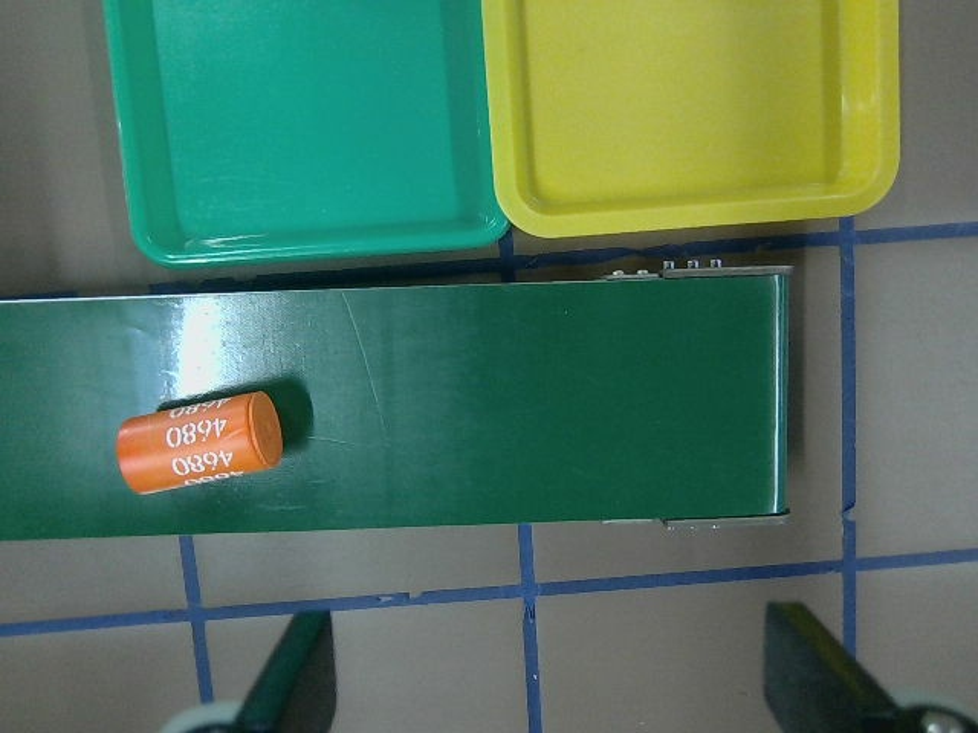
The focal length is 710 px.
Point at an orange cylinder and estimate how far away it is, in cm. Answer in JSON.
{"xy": [208, 442], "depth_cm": 41.3}
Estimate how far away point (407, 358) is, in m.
0.432
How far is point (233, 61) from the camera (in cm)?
47.5
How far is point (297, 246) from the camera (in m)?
0.473
